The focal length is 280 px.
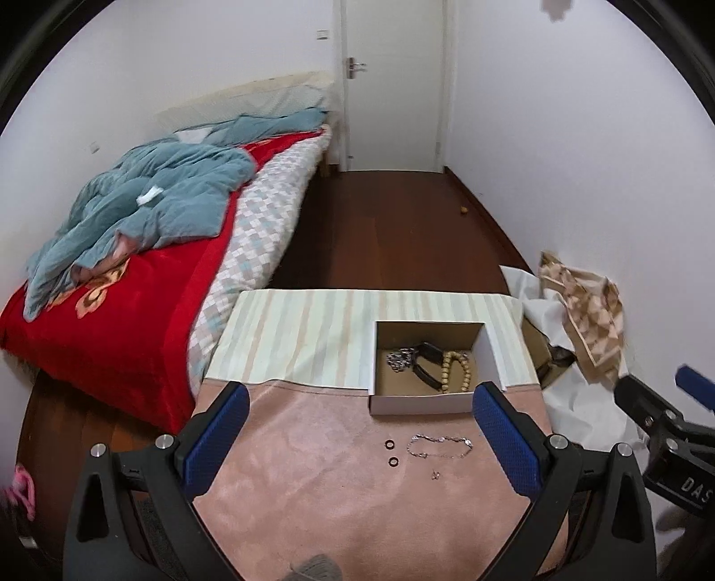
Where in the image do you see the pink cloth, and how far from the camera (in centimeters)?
[312,491], 29.2 centimeters

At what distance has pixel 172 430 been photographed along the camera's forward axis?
48.6cm

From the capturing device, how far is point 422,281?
1238 mm

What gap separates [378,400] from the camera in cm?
32.9

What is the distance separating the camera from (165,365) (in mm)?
390

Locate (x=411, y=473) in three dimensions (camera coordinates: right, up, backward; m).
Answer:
(0.069, -0.226, -0.309)

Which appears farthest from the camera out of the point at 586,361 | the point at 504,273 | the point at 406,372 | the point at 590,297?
the point at 504,273

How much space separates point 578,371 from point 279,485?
0.856 meters

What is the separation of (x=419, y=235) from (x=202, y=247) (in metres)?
1.198

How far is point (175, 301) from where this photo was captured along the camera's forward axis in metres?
0.447

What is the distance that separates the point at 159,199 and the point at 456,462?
976 mm

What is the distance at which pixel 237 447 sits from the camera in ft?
1.075

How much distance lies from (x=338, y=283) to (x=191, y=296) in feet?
2.646

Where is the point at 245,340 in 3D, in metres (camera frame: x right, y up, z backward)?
(-0.206, -0.066, -0.463)

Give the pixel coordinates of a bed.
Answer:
(111,322)

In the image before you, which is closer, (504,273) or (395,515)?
(395,515)

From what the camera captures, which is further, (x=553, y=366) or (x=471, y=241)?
(x=471, y=241)

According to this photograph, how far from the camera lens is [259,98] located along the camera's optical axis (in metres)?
1.581

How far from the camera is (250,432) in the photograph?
1.130 feet
